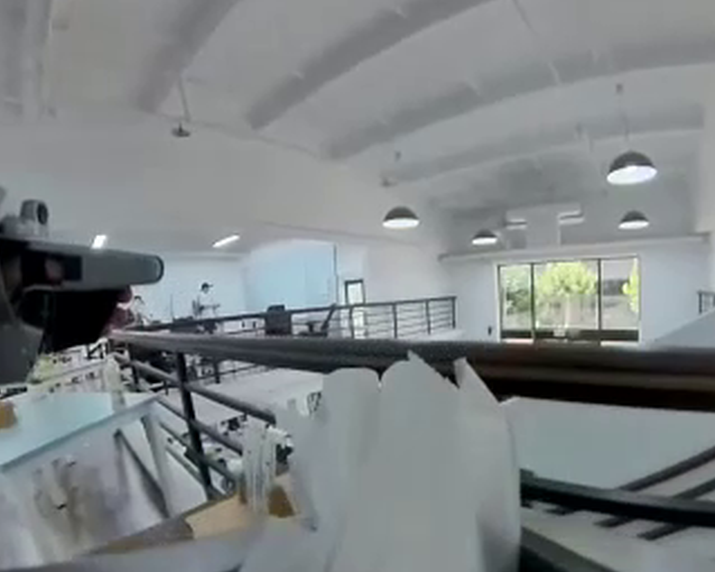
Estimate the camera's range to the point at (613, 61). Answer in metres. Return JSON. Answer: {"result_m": 2.719}
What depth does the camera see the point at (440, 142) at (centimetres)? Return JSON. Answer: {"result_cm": 515.6}
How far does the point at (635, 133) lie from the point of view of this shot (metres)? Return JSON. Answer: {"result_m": 3.600}
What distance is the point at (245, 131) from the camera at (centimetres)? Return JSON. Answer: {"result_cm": 458.6}
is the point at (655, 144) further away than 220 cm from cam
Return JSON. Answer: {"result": true}
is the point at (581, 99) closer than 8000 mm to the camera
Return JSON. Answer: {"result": true}
